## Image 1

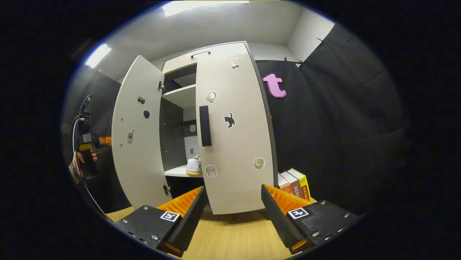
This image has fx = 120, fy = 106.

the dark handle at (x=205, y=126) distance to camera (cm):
37.9
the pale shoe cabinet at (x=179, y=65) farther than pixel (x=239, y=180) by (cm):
11.6
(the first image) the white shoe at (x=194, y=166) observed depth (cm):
44.3
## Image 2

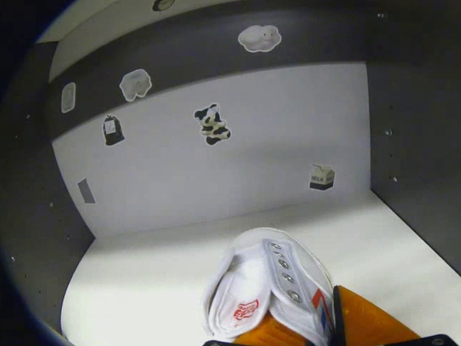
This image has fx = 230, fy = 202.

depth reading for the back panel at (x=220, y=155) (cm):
30.5
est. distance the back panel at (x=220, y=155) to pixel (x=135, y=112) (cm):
14.3
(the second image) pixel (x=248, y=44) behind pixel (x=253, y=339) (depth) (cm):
16.6
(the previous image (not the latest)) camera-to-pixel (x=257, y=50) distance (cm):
129.5
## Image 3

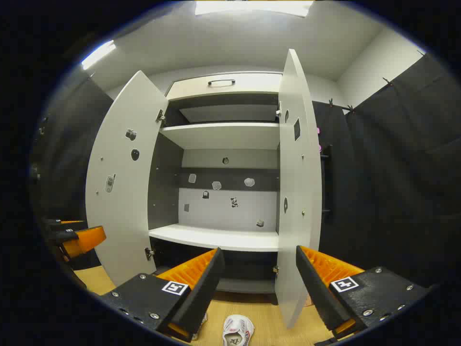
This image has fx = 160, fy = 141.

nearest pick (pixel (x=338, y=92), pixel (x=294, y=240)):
pixel (x=294, y=240)
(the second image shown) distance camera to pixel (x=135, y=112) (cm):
29.1
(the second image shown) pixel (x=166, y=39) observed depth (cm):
24.7
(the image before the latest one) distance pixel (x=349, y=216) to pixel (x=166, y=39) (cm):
37.4
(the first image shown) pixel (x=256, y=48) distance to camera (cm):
130.7
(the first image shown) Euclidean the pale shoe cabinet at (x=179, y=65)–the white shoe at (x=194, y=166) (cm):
61.6
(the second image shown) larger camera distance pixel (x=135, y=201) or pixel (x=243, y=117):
pixel (x=135, y=201)
